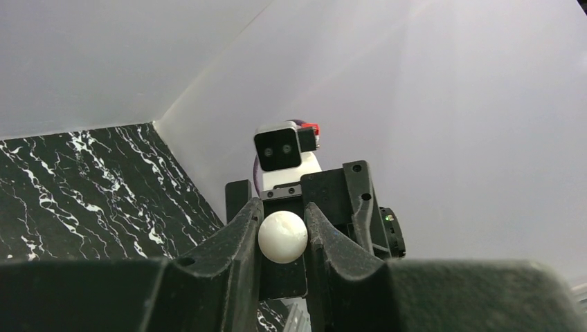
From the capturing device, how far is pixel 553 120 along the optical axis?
631mm

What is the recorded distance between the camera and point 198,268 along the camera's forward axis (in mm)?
68

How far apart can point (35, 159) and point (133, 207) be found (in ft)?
0.65

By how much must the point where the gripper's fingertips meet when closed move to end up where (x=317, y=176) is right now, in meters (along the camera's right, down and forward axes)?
(0.028, -0.011, 0.114)

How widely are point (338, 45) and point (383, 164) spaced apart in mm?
315

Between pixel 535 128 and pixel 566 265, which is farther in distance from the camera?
pixel 566 265

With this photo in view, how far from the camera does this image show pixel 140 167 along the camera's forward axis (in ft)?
2.46

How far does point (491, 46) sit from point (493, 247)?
489 mm

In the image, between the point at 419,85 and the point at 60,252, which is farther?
the point at 419,85

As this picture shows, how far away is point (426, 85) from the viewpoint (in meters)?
0.68

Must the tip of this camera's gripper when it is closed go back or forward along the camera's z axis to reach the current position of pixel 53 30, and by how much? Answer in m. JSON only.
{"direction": "forward", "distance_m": 0.277}

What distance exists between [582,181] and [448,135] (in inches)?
11.82

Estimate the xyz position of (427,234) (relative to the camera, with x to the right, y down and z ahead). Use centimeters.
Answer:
(36.6, 17.3, 78.1)

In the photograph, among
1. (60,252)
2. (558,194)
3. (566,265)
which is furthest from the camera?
(566,265)

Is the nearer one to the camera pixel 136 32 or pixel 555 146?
pixel 136 32

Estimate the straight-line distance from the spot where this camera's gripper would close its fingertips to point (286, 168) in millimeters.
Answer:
145

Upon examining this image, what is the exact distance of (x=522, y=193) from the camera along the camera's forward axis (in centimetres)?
69.5

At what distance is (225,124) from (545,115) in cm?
77.1

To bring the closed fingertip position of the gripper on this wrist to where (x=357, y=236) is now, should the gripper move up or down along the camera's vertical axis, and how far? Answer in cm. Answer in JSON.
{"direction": "down", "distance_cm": 2.5}

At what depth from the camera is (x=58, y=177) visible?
560 mm

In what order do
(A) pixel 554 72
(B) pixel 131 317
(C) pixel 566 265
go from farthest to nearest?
(C) pixel 566 265
(A) pixel 554 72
(B) pixel 131 317

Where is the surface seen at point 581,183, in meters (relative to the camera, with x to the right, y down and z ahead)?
(0.655, 0.033, 0.661)

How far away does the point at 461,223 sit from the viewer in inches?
29.59

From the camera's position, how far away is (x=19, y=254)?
1.461 ft

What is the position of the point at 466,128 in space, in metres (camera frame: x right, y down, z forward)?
(0.411, -0.093, 0.681)

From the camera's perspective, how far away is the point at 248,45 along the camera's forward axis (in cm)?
80.1

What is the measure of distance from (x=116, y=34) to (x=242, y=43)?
355mm
